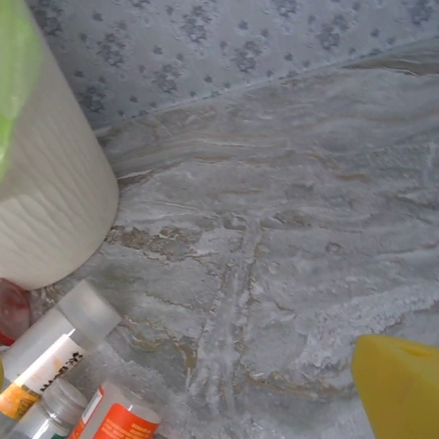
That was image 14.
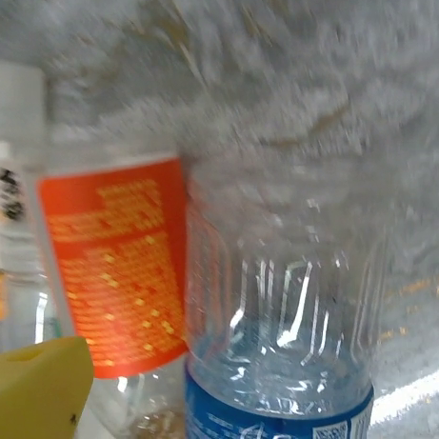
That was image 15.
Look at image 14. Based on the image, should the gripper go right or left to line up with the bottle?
Left.
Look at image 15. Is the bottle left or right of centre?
Right.
